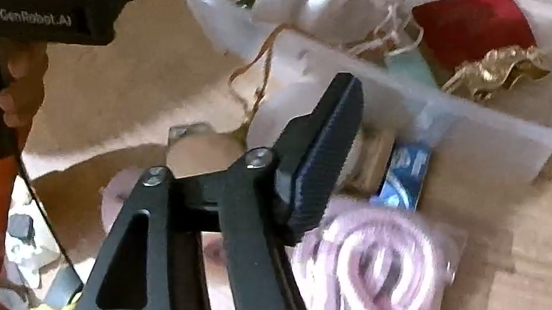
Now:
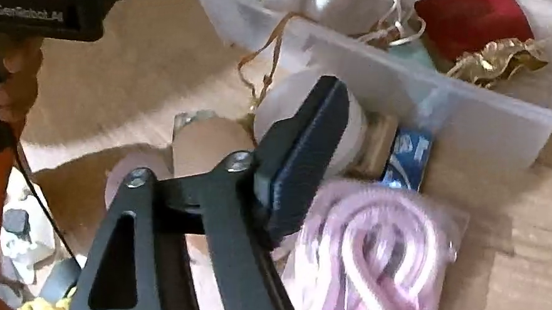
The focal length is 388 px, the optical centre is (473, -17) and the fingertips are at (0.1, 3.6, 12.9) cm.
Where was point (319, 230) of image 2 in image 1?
[314, 249]
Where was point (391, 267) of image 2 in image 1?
[387, 287]
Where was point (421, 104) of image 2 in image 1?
[420, 116]
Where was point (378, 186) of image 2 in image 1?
[374, 203]
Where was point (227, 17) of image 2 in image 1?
[220, 25]
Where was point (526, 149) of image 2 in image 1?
[528, 163]
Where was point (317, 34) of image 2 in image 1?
[310, 45]
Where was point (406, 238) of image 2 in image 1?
[403, 258]
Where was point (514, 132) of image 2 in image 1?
[516, 145]
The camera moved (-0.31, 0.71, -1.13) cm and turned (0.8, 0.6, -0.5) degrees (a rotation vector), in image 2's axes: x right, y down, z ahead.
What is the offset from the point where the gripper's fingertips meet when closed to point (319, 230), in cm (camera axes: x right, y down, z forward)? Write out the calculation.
In image 1: (314, 249)
Lens distortion: too large to triangulate
Estimated depth ≈ 15.2 cm
Right of the camera ≈ -7.6 cm
Down from the camera ≈ 12.2 cm
Offset = (right, down, depth) - fingertips = (-7.6, 12.2, 15.2) - (0.1, 3.6, 12.9) = (-7.7, 8.6, 2.3) cm
Between the fingers? no
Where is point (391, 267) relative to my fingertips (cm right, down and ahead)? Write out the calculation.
In image 1: (387, 287)
Lens distortion: too large to triangulate
Estimated depth ≈ 14.7 cm
Right of the camera ≈ -4.0 cm
Down from the camera ≈ 13.8 cm
Offset = (right, down, depth) - fingertips = (-4.0, 13.8, 14.7) - (0.1, 3.6, 12.9) = (-4.1, 10.2, 1.8) cm
Between the fingers? no
